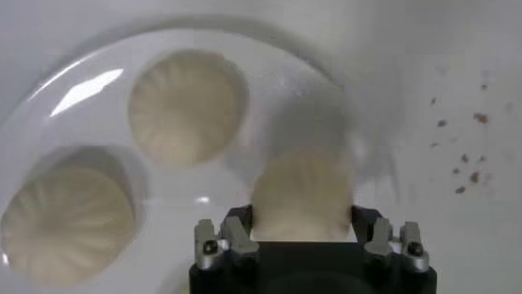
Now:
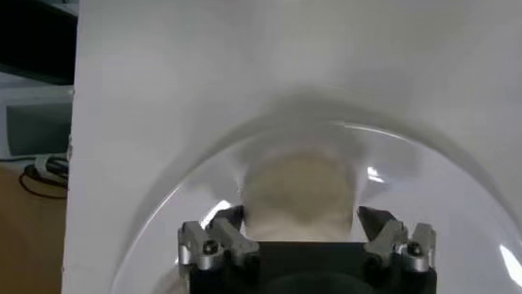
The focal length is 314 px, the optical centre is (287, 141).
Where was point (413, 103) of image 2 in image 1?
[321, 35]
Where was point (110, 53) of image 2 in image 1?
out of view
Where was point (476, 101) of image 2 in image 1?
[379, 44]
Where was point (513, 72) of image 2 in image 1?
[418, 23]
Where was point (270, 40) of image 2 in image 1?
out of view
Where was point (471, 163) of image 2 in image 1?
[363, 100]
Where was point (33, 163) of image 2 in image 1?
out of view
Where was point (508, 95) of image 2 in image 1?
[409, 44]
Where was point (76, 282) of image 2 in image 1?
out of view
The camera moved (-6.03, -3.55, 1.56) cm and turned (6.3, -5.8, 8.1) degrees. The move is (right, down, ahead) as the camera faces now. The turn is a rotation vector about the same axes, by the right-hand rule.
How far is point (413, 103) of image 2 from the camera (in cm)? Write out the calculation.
In image 1: (321, 35)
Lens distortion: small
Corrected for the turn = (321, 35) rotated by (-6.3, 5.8, -8.1) degrees = (339, 65)
Shift in x = 339 − 413 = -74 px
Pixels from centre = 339 − 287 = 52 px
Depth = (focal length × move right − pixels from centre × move ahead) ÷ shift = (314 × (-6.03) − 52 × 1.56) ÷ (-74) = (-1893.42 − 81.12) ÷ (-74) = -1974.54 ÷ (-74) = 26.7 cm
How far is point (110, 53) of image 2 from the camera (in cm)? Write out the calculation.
In image 1: out of view, so can't triangulate
Depth ≈ 26.7 cm
